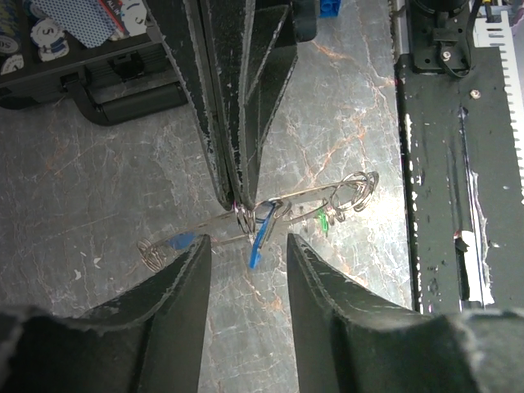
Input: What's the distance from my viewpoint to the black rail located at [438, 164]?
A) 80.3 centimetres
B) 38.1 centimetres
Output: B
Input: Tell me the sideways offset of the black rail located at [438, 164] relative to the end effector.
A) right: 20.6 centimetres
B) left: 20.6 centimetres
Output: A
